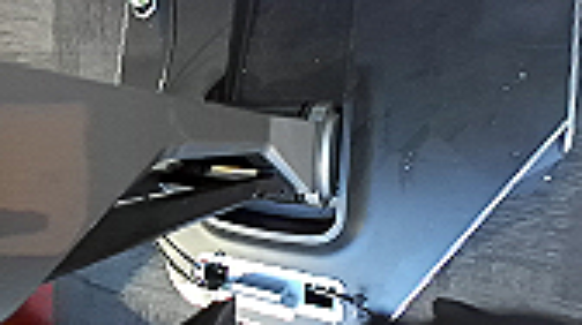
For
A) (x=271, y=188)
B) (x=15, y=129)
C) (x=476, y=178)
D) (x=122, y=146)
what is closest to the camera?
(x=15, y=129)

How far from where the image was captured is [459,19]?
358 mm

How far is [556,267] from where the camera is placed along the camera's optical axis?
1.745 ft

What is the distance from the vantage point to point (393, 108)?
37.9cm

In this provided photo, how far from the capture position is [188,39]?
0.497 m

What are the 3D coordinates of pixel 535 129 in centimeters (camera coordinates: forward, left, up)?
(32.7, -27.5, 3.9)

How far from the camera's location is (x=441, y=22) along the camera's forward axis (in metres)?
0.365

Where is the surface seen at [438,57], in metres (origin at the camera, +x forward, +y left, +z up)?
(0.364, -0.188, 0.131)

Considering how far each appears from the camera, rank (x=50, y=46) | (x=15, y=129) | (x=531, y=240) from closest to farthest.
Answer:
1. (x=15, y=129)
2. (x=531, y=240)
3. (x=50, y=46)

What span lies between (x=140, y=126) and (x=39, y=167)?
4.1cm

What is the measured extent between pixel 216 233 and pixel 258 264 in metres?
0.079

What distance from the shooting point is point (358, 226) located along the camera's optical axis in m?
0.387

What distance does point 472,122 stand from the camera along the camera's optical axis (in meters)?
0.348

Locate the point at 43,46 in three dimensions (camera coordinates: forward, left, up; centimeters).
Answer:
(101.1, 80.6, 40.0)

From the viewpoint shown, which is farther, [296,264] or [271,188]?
[296,264]

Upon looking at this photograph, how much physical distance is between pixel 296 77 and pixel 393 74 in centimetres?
14.1

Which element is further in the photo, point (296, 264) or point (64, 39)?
point (64, 39)

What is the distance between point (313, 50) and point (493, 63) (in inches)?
9.04

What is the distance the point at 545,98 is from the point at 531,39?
0.068 metres

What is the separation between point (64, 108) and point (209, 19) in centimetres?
44.1

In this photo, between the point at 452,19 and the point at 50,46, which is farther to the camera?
the point at 50,46

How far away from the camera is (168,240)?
0.489m

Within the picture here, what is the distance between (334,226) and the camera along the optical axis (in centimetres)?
37.6
